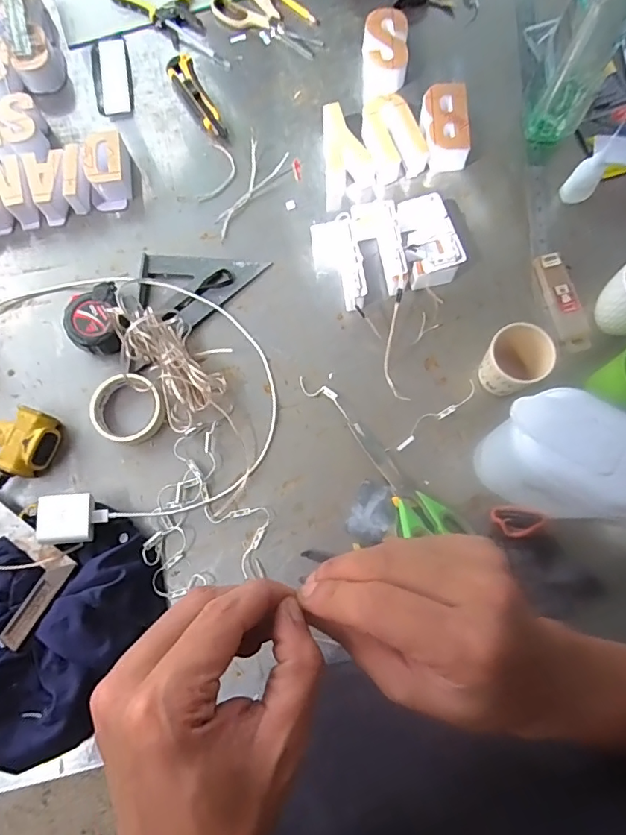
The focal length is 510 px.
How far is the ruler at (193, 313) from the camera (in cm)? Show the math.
Edge pixels: (140, 266), (270, 266)
Actual size ~ 17.6 cm
Size in pixels = 270 - 140 = 130 px
Depth = focal length * actual size / size in pixels = 510 * 17.6 / 130 = 69.0 cm
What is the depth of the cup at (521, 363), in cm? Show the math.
Edge pixels: (480, 363), (556, 363)
Actual size ~ 9.4 cm
Size in pixels = 556 - 480 = 76 px
Depth = focal length * actual size / size in pixels = 510 * 9.4 / 76 = 63.1 cm
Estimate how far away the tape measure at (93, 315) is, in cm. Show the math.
Edge pixels: (103, 283), (103, 355)
Actual size ~ 9.7 cm
Size in pixels = 355 - 283 = 72 px
Depth = focal length * actual size / size in pixels = 510 * 9.7 / 72 = 68.7 cm
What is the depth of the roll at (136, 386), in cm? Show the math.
Edge pixels: (88, 409), (166, 409)
Actual size ~ 9.9 cm
Size in pixels = 166 - 88 = 78 px
Depth = focal length * actual size / size in pixels = 510 * 9.9 / 78 = 64.7 cm
